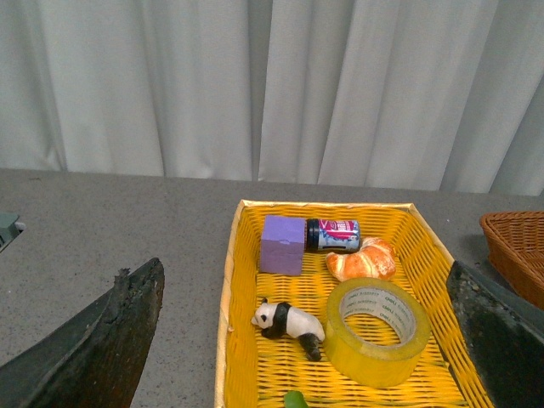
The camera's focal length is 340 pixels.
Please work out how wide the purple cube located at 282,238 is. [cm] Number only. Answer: 5.6
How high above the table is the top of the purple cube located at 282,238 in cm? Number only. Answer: 6.9
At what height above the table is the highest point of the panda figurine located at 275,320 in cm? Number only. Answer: 5.0
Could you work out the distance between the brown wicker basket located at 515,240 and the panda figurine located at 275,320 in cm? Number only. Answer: 43.0
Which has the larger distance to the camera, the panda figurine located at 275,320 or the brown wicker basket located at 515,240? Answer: brown wicker basket
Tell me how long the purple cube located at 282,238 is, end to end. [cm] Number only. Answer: 7.8
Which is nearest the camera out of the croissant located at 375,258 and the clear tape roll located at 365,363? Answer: clear tape roll
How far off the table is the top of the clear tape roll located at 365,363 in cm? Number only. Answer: 5.5
